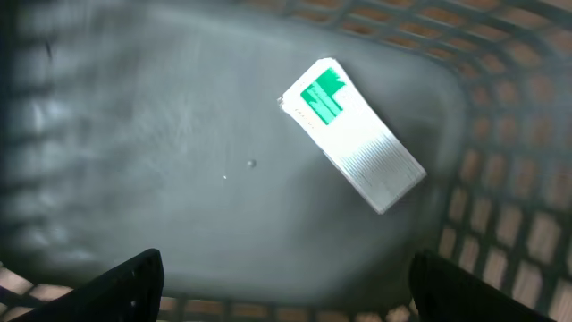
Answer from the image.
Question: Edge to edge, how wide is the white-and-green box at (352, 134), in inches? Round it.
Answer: approximately 2 inches

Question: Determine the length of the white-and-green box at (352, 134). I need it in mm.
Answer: approximately 129 millimetres

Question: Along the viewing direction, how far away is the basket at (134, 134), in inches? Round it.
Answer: approximately 9 inches

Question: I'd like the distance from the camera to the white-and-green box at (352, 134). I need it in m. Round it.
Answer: approximately 0.23 metres

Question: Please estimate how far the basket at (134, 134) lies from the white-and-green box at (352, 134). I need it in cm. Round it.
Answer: approximately 17 centimetres

